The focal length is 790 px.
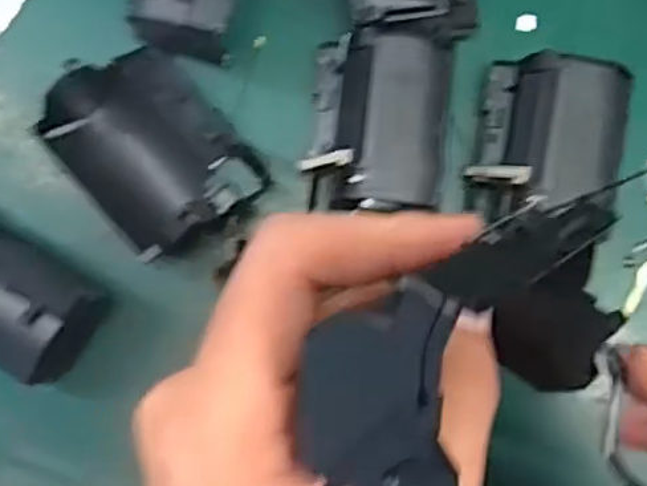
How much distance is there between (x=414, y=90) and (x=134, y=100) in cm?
10.7

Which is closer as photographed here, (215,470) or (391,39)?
(215,470)

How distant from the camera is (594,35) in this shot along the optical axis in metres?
0.307

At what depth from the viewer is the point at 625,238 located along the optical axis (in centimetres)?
30.0

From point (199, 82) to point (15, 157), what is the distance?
75 millimetres

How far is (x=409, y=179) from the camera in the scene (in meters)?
0.267

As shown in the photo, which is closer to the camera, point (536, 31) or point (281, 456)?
point (281, 456)

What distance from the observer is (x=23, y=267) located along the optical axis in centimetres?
26.3

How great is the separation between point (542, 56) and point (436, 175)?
60 millimetres

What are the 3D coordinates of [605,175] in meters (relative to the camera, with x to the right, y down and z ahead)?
(0.100, -0.024, 0.271)

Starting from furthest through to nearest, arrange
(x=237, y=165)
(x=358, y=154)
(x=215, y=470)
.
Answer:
1. (x=237, y=165)
2. (x=358, y=154)
3. (x=215, y=470)

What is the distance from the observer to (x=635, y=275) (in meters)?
0.299

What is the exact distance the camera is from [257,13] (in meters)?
0.311

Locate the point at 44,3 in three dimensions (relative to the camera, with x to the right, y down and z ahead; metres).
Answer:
(-0.108, -0.093, 0.314)

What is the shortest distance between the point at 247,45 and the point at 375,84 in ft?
0.220

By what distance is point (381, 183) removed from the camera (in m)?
0.267

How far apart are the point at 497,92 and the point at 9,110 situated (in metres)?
0.187

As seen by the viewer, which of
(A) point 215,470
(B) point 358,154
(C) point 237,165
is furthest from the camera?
(C) point 237,165

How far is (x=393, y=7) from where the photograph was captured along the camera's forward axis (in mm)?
272

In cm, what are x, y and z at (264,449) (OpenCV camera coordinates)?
(-1.1, 4.0, 15.6)

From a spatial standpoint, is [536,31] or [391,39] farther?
[536,31]

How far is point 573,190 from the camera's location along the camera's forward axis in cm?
26.5

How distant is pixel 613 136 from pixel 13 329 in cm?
21.2
